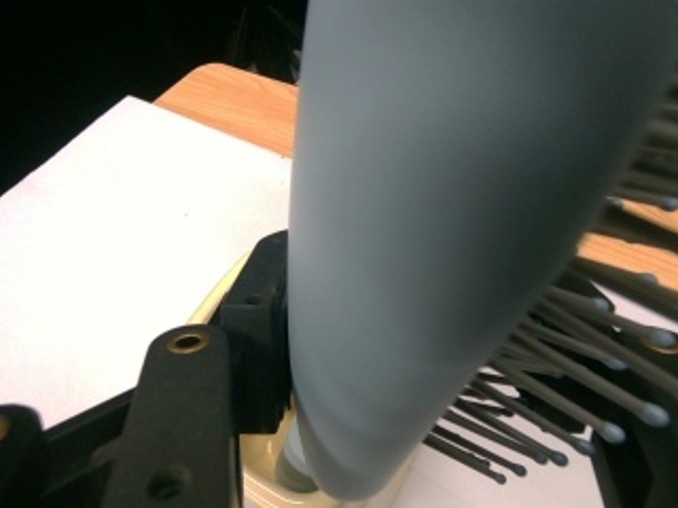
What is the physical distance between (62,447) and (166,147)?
37.9cm

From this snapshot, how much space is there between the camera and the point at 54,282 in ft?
1.098

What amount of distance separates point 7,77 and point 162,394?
3.268ft

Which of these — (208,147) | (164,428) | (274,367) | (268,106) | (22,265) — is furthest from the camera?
(268,106)

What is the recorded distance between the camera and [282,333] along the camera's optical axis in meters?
0.080

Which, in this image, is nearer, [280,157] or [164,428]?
[164,428]

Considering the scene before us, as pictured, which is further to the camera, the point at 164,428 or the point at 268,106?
the point at 268,106

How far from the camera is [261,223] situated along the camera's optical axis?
337 mm

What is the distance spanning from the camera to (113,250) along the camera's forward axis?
0.344 m

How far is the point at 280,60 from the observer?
1.484 m

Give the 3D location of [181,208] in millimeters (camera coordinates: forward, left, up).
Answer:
(359, 121, 35)

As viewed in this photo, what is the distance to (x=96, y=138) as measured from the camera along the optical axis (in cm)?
42.7

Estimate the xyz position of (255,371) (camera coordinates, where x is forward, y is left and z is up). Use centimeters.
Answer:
(7.8, 1.4, -2.0)

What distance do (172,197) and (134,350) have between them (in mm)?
128

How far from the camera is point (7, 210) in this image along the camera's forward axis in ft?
1.272

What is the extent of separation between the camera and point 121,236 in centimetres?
35.2

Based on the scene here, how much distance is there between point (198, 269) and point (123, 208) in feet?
0.322
